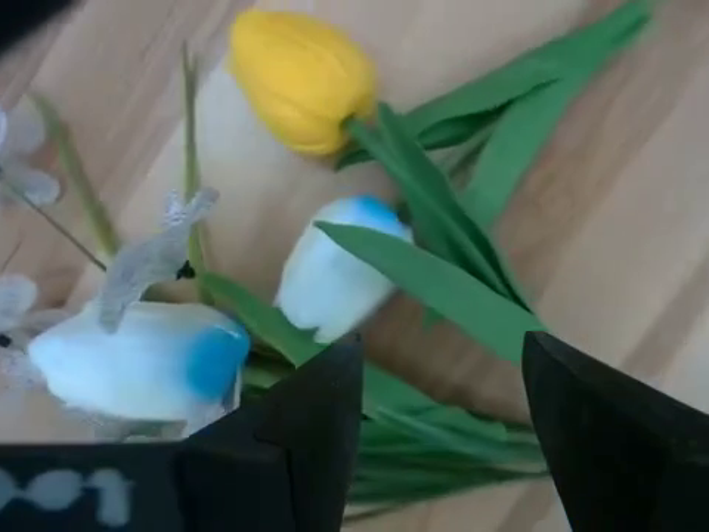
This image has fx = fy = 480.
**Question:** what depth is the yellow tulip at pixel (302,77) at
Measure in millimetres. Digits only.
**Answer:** 130

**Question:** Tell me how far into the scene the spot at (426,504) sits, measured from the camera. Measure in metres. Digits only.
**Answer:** 0.18

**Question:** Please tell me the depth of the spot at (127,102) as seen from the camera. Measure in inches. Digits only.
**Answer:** 6

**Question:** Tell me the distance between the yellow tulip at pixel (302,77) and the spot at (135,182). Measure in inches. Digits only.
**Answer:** 3

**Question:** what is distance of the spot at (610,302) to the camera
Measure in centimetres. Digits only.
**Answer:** 17

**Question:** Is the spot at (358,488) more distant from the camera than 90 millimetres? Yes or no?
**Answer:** yes

